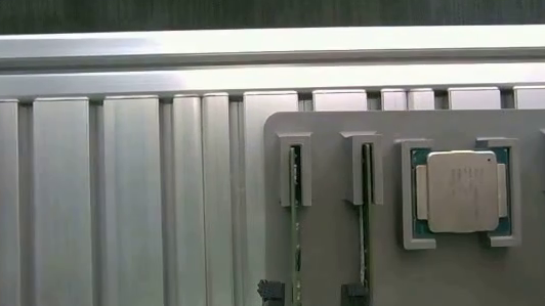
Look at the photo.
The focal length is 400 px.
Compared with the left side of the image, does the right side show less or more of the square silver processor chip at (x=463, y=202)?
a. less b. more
b.

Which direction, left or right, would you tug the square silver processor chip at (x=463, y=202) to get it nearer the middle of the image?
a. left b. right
a.

